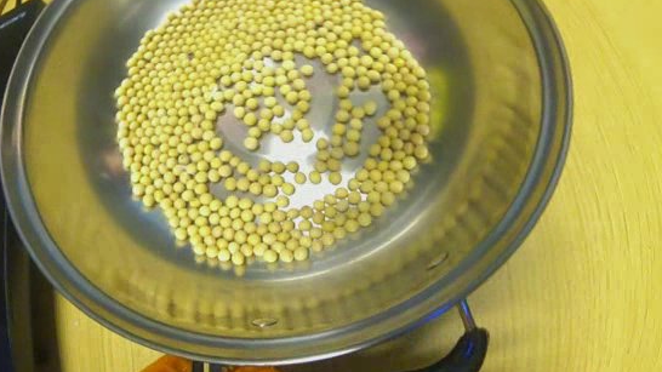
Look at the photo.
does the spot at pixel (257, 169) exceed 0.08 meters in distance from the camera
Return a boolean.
True
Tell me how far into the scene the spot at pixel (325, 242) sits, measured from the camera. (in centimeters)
The camera is 17.3 centimeters from the spot at pixel (325, 242).
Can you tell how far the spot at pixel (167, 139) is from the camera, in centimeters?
Roughly 18.9 centimeters.
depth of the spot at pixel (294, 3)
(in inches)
It's roughly 7.9 inches from the lens.
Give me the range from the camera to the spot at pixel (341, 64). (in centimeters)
Around 19.1 centimeters.
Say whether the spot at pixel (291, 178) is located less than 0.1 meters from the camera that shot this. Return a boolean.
False
